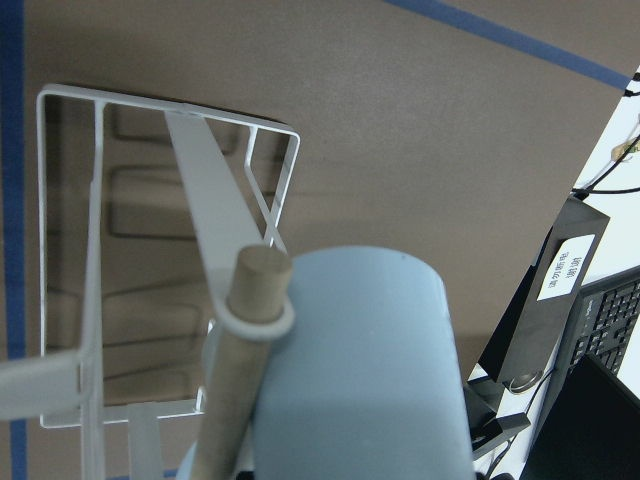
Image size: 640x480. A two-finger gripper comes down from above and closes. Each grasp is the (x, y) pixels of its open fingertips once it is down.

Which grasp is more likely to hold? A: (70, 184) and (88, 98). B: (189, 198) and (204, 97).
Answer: B

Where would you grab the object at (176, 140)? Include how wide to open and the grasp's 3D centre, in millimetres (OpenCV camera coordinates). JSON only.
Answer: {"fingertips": [[174, 200], [195, 92]], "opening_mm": 48, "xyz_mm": [-57, -37, 193]}

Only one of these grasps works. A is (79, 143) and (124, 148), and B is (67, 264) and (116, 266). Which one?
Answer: B

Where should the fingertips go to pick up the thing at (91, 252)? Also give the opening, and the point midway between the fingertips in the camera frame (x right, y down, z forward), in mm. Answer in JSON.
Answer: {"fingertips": [[64, 233], [123, 235]], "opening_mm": 24, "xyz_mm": [-104, -2, 213]}

